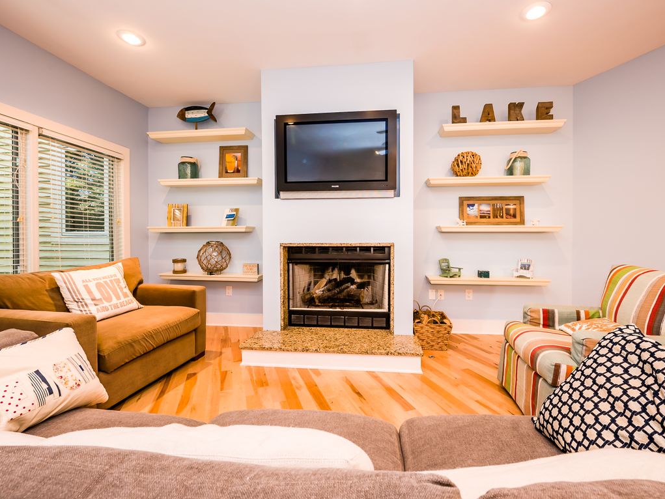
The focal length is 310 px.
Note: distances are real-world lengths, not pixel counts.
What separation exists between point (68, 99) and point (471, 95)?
13.0 ft

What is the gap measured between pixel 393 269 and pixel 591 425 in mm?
2005

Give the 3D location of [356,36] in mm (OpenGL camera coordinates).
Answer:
(189, 1689, -2435)

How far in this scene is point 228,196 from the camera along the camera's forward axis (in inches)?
145

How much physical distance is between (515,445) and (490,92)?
3.53m

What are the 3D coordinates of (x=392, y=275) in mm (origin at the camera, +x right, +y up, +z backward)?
(546, -240, -2810)

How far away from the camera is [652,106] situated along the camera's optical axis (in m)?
2.68

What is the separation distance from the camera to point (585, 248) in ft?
10.5

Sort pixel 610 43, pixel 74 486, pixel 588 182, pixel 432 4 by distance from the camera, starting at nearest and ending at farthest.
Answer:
pixel 74 486 → pixel 432 4 → pixel 610 43 → pixel 588 182

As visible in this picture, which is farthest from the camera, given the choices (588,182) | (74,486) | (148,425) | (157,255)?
(157,255)

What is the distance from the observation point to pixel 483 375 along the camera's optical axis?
7.84 ft

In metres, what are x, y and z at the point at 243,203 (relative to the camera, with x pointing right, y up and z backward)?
(-1.06, 0.55, -3.68)

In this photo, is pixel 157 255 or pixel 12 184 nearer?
pixel 12 184

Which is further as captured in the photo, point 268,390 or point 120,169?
point 120,169

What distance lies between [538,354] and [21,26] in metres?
4.12

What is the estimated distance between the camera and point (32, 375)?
3.38ft

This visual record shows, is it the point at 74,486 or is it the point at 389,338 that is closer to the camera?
the point at 74,486

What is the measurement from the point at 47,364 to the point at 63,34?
2.67 metres

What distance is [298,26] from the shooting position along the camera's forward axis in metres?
2.32

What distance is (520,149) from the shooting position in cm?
327

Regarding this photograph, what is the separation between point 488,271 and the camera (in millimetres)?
3392

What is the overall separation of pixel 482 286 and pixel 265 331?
7.83 feet

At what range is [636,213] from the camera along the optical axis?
110 inches
